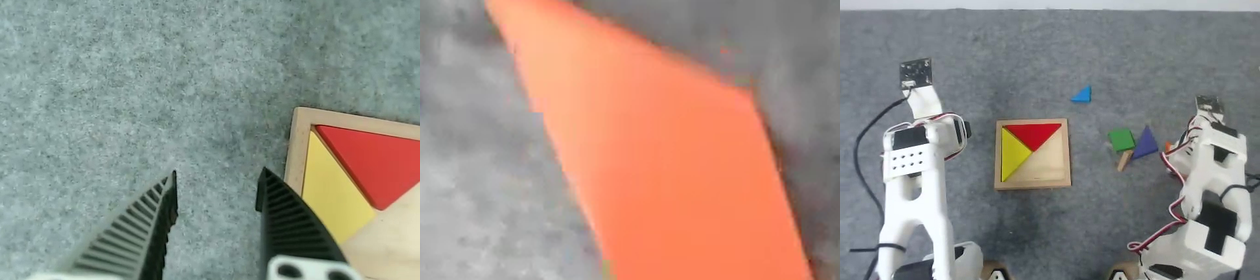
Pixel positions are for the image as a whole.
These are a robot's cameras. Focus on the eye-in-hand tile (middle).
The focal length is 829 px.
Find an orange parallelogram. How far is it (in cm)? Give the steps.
Location: (667, 203)
Edges: (586, 222), (769, 140)
Size in pixels = sqrt((769 - 586)^2 + (222 - 140)^2) = 201 px
True size ≈ 2.9 cm
Distance = focal length * true size / size in pixels = 829 * 2.9 / 201 = 12.0 cm
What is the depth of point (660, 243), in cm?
11.9
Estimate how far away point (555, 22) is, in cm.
10.7
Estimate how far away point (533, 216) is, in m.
0.122
